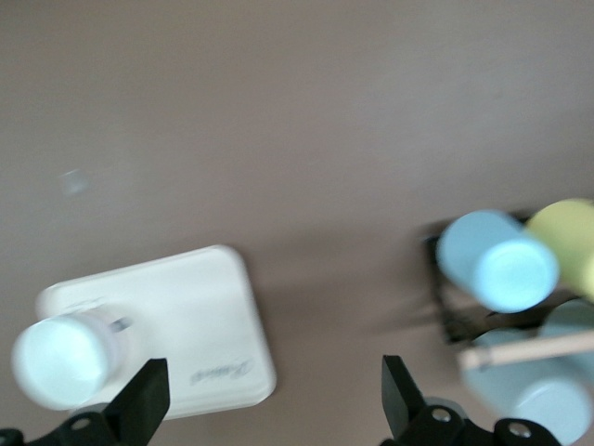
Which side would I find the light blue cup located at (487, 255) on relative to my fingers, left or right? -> right
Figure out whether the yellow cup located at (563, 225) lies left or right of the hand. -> right
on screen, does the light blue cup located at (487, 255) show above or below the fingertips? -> above
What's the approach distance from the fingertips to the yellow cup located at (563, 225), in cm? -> roughly 14.3cm
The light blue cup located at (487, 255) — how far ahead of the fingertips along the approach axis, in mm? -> roughly 113mm
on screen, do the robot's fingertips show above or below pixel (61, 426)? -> above
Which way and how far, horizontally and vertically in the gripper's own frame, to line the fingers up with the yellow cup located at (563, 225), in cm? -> right 23.3cm, up 5.1cm
